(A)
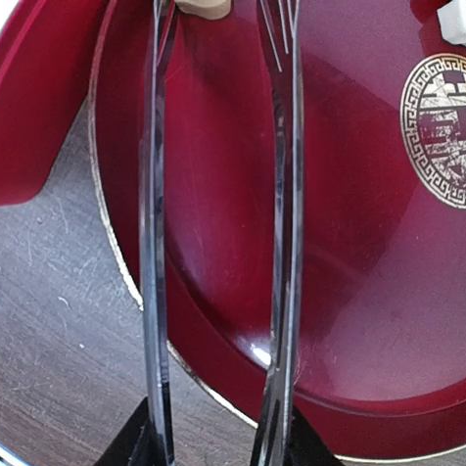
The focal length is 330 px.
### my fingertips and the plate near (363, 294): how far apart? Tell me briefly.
Looks like 7.6 centimetres.

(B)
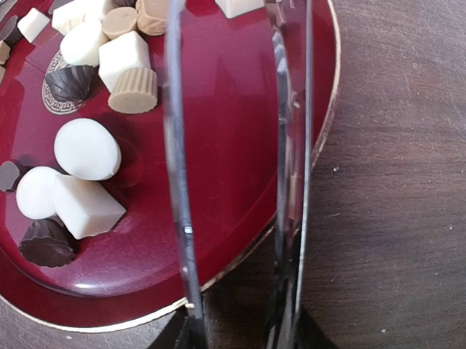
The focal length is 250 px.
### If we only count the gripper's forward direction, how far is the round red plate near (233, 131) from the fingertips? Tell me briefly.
About 4.6 centimetres.

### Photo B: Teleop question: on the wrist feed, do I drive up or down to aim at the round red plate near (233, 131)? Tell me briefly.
It has to go up to point at the round red plate near (233, 131).

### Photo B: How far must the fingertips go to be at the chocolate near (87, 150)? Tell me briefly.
approx 9.5 centimetres

